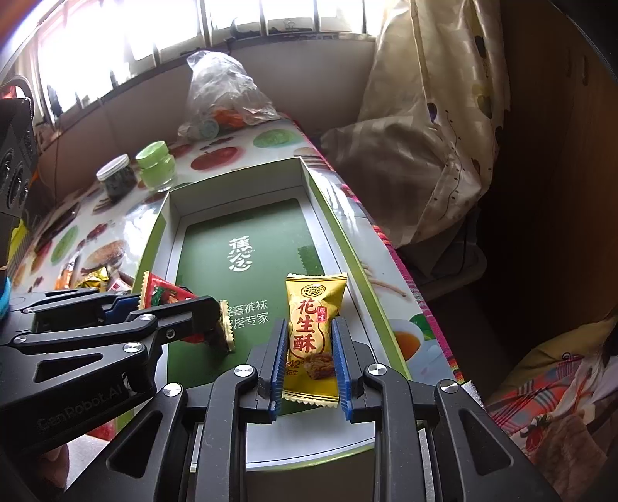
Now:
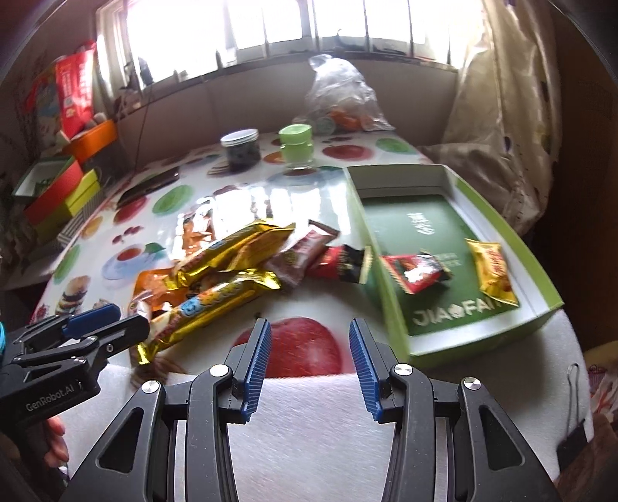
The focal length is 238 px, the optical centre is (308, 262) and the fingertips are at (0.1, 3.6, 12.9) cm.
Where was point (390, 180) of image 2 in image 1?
[227, 194]
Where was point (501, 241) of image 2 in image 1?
[348, 272]
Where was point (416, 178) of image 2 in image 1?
[265, 182]
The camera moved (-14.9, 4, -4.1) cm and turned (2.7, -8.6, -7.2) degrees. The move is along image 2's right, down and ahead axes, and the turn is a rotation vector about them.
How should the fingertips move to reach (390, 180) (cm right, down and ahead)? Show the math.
Same point in image 1: (227, 194)
Lens distortion: too large to triangulate
Depth ~ 28.9 cm
Right of the camera ~ 10.9 cm
Down from the camera ~ -10.8 cm
Offset = (right, down, depth) - fingertips = (10.9, -10.8, 28.9) - (0.1, 3.6, 12.9) = (10.8, -14.4, 16.0) cm
Between the fingers? no
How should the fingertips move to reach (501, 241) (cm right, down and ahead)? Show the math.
Same point in image 1: (348, 272)
Lens distortion: too large to triangulate
Depth ~ 18.0 cm
Right of the camera ~ 19.5 cm
Down from the camera ~ -2.2 cm
Offset = (right, down, depth) - fingertips = (19.5, -2.2, 18.0) - (0.1, 3.6, 12.9) = (19.4, -5.8, 5.1) cm
Between the fingers? no
